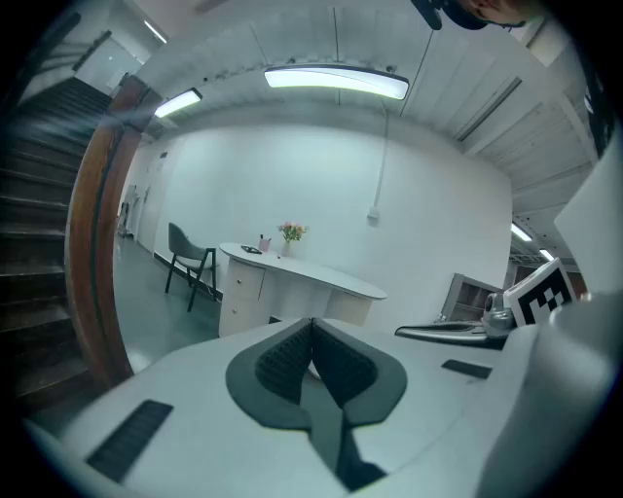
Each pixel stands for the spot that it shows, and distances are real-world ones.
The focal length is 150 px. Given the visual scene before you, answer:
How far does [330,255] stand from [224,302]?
0.996m

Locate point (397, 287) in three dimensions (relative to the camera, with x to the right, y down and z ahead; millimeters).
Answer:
(851, 400, 1293)

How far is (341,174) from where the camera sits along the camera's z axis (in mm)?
1391

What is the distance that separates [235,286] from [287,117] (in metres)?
2.015

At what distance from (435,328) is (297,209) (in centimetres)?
143.2

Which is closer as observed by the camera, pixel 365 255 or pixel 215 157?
pixel 365 255

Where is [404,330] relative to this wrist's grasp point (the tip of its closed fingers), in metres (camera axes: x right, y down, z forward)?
(0.100, 0.043, 0.030)

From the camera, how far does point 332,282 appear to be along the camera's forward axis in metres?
0.882

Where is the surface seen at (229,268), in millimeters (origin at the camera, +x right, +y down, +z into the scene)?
(-565, 155, 944)

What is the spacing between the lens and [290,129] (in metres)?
1.490

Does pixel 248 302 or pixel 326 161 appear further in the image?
pixel 326 161

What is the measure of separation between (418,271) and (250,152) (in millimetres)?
2322

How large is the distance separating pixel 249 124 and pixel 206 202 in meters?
1.235

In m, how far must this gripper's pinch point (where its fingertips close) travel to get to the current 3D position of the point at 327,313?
1.000

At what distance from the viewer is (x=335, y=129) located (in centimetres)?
140.2

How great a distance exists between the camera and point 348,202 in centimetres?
137.8

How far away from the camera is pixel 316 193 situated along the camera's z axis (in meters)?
1.429

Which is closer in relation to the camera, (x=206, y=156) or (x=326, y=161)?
(x=326, y=161)

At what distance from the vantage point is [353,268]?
1.363 metres

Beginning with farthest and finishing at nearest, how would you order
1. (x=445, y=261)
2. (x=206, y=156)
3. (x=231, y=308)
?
(x=206, y=156), (x=445, y=261), (x=231, y=308)

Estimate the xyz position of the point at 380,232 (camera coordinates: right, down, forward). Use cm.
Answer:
(66.5, -13.2, 132.9)

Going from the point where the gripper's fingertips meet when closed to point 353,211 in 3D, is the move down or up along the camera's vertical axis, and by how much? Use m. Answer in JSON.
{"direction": "up", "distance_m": 0.394}

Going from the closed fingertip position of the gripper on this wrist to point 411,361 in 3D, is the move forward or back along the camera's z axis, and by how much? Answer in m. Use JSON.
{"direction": "back", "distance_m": 0.064}

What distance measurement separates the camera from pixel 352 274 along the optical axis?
1364mm

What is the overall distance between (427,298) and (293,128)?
7.929ft

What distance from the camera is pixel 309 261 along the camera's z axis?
143.0cm

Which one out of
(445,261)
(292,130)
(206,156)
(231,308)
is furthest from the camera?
(206,156)
